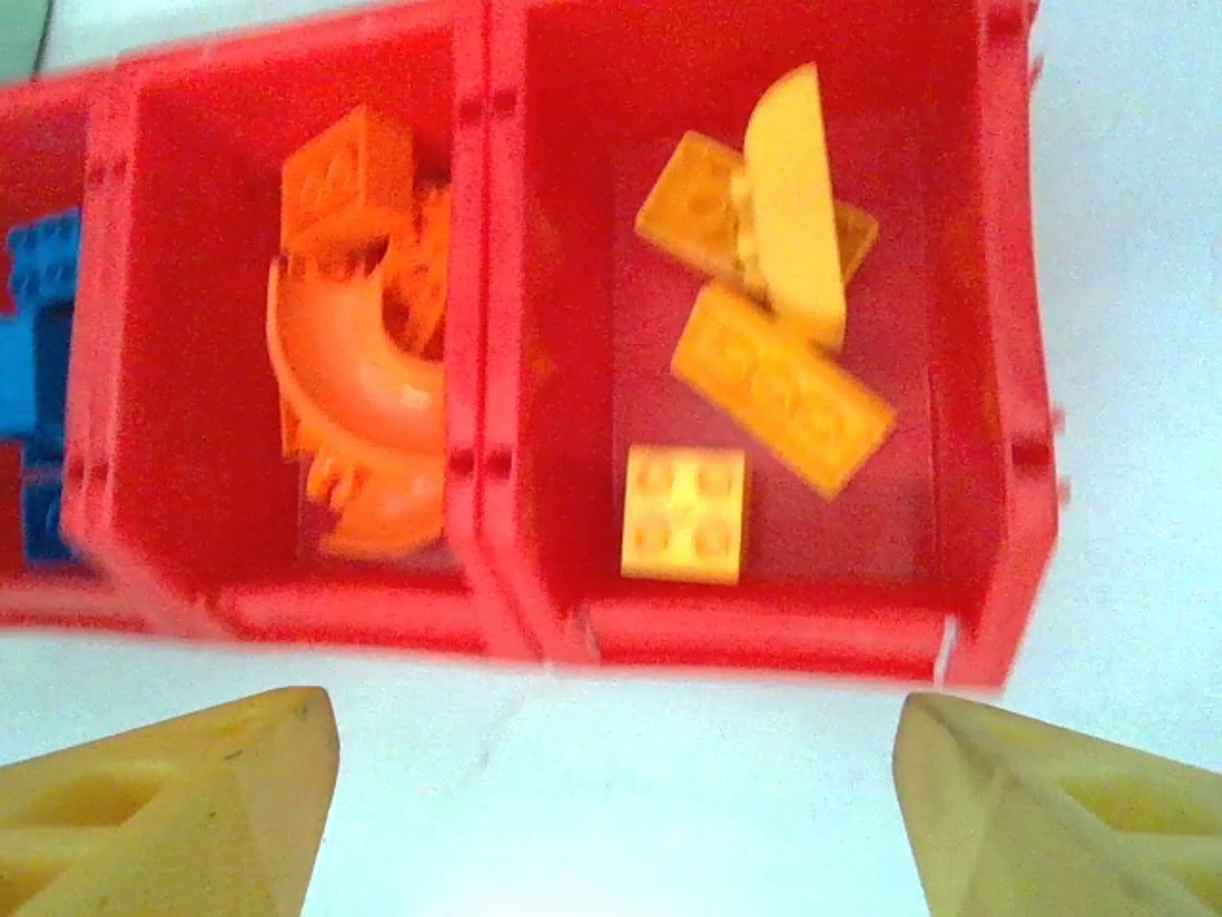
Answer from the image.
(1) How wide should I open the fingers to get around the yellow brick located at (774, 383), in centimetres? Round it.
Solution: Probably around 3 centimetres.
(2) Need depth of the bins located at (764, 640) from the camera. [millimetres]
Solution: 192 millimetres, roughly.
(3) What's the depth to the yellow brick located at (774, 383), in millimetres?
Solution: Depth: 212 millimetres.
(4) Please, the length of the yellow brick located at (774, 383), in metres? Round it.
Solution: 0.06 metres end to end.
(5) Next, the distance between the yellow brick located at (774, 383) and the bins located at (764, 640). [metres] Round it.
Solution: Looks like 0.07 metres.
